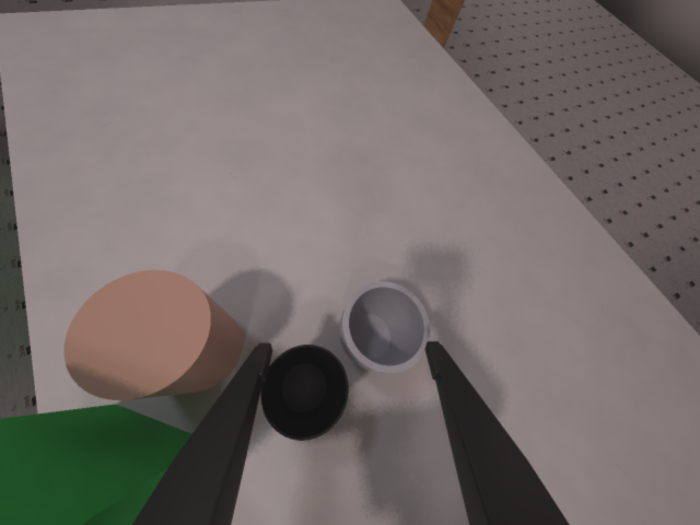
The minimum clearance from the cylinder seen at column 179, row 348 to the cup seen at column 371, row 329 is 2.7 inches.
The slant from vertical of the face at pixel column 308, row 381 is 90 degrees.
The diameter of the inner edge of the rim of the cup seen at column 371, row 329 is 2.0 inches.
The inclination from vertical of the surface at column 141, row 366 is 90 degrees.
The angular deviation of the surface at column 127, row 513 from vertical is 0 degrees.
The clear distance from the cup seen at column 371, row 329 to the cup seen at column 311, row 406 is 0.4 inches.
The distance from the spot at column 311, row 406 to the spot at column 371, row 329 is 2.9 inches.
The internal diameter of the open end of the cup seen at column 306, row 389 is 1.7 inches.
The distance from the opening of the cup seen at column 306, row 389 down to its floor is 2.6 inches.
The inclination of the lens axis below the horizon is 65 degrees.
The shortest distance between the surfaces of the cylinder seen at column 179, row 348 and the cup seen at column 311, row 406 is 1.2 inches.
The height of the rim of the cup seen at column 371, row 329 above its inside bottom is 2.1 inches.
